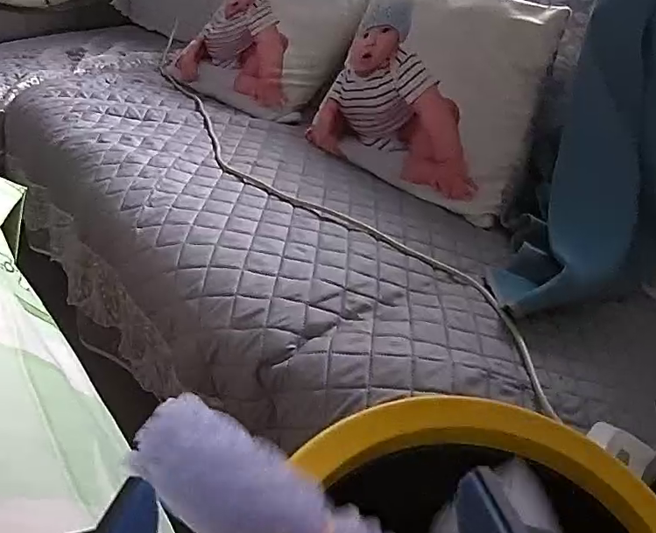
1. Estimate the camera's range to pixel 594,241. Give it in cm.
Maybe 63.0cm.
2. Who's farther from the camera here, pixel 14,171 or pixel 225,211?
That would be pixel 14,171.
3. For this image, is pixel 49,37 less than 80cm away from the camera? Write 1 for yes and 0 for no.
0
4. Tell me the distance from the viewpoint to pixel 467,203. Give it in cm.
78.7cm or so.
5. What's the camera depth reading for pixel 101,116? Give it in cm.
About 86.7cm.
